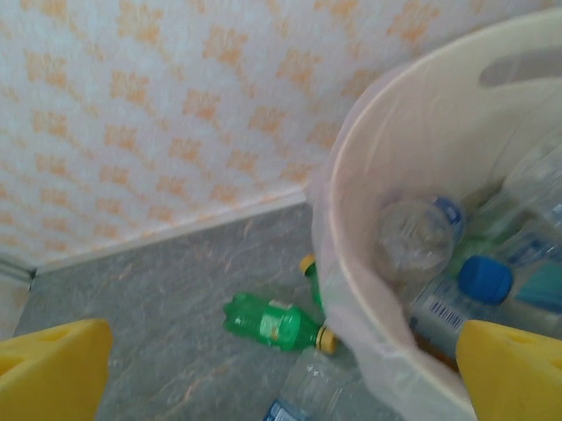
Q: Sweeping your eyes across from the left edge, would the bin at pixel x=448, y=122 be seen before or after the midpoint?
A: after
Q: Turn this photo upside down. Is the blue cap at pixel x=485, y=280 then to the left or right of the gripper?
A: left
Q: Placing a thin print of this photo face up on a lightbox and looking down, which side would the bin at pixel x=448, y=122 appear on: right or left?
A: right
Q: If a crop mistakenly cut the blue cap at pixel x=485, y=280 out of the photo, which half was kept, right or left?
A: left
